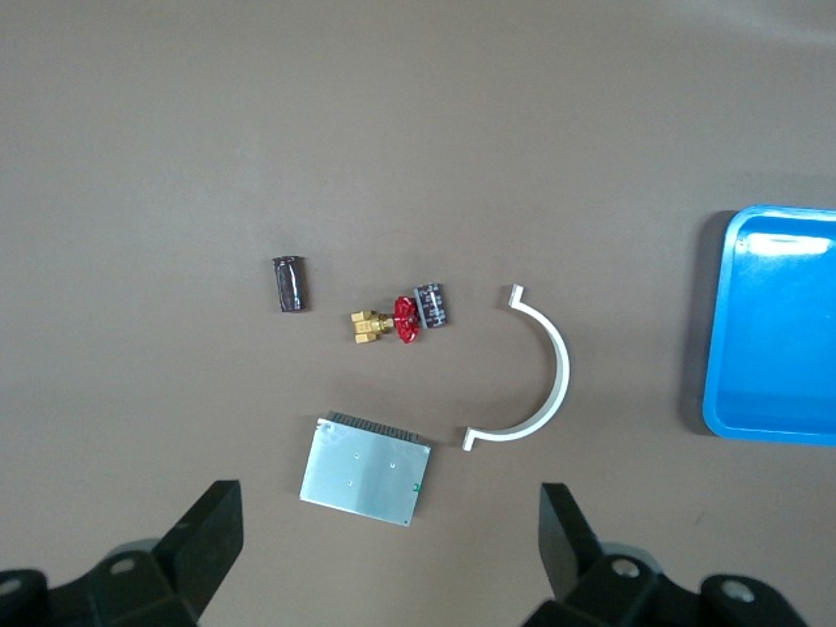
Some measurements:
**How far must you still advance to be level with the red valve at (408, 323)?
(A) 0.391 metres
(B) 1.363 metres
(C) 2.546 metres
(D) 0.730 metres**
(A) 0.391 metres

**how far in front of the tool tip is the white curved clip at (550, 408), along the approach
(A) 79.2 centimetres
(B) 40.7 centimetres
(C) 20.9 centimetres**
(B) 40.7 centimetres

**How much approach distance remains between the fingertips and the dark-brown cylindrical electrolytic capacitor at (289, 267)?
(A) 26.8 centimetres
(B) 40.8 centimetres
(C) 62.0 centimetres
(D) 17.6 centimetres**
(B) 40.8 centimetres

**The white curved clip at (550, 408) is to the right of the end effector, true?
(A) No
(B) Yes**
(B) Yes

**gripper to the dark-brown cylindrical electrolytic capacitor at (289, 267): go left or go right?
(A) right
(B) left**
(B) left

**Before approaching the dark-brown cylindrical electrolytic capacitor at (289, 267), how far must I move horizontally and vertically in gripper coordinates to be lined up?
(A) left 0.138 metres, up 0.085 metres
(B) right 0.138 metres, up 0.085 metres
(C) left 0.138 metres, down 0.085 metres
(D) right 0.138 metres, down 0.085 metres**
(A) left 0.138 metres, up 0.085 metres

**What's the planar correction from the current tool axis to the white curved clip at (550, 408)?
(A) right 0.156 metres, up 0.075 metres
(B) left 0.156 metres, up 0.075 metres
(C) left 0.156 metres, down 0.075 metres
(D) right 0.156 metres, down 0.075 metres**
(D) right 0.156 metres, down 0.075 metres

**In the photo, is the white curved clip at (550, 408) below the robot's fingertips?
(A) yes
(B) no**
(B) no

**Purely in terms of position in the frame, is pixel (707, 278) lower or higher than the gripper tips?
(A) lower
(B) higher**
(B) higher

